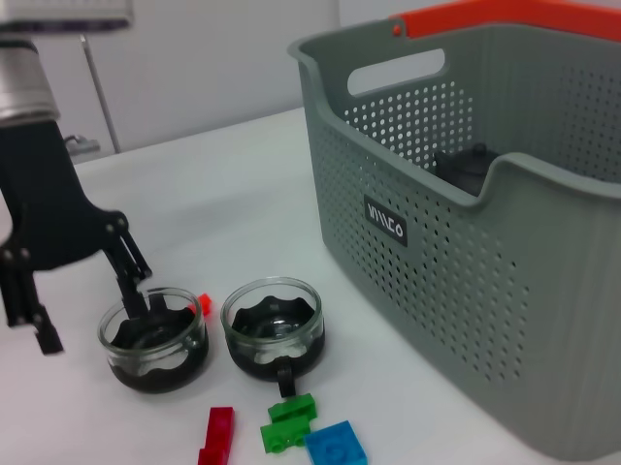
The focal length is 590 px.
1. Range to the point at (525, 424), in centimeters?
37.1
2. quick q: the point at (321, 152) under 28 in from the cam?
Yes.
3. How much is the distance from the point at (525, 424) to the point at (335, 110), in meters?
0.329
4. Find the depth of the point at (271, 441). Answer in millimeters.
393
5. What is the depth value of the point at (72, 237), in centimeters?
40.4
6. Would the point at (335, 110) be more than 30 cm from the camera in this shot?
Yes.
